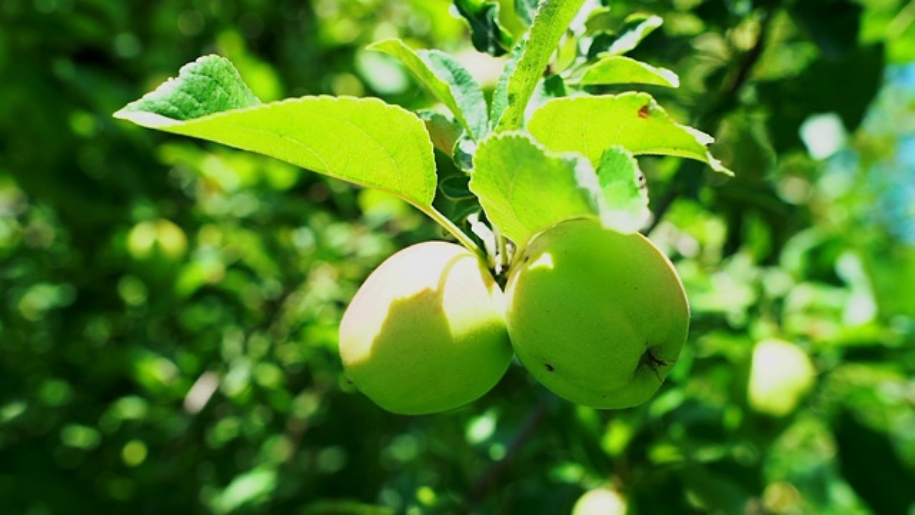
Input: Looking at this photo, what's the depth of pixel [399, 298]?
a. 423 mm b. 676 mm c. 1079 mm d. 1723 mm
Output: a.
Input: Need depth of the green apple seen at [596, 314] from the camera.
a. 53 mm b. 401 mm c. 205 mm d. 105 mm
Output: b.
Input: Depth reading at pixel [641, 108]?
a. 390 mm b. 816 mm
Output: a.
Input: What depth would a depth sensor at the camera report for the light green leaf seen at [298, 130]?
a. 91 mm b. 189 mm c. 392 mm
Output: c.
